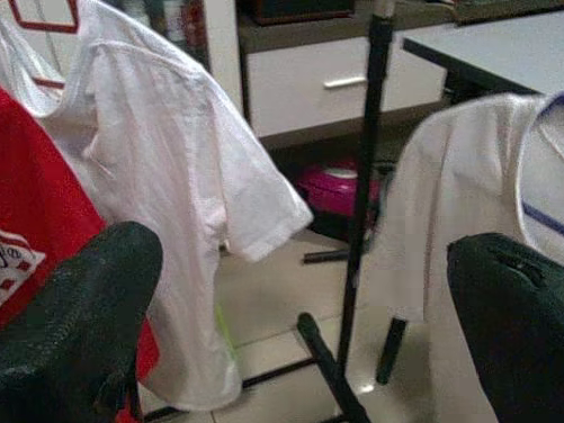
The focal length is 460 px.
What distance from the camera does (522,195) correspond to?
34.3cm

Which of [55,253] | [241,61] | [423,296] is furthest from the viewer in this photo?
[241,61]

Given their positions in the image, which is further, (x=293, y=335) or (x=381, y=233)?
(x=293, y=335)

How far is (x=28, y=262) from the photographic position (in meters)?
0.426

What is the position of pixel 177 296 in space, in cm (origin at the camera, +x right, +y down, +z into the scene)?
(-12.0, 9.8, 52.0)

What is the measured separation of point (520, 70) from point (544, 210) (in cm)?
20.8

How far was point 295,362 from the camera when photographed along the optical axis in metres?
1.019

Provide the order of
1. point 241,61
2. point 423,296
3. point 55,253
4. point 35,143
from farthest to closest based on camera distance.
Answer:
point 241,61 → point 423,296 → point 55,253 → point 35,143

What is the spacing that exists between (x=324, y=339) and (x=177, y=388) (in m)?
0.523

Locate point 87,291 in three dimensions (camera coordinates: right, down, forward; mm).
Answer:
(-29, 12, 68)

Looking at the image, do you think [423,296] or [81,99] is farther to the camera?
[423,296]

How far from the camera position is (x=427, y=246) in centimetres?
46.4

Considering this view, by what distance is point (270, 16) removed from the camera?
102.1 centimetres

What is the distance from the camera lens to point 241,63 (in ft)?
3.394

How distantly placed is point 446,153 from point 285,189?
5.50 inches

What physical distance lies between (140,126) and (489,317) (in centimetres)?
37.2

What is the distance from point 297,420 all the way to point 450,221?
0.662 meters

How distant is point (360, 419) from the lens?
0.891 m

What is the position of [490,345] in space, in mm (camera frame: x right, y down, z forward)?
(38, 25, 85)

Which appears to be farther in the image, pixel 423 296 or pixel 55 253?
pixel 423 296

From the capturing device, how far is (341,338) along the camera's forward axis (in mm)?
876

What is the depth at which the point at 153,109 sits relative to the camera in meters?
0.391

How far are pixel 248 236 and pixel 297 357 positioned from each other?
68.0 cm
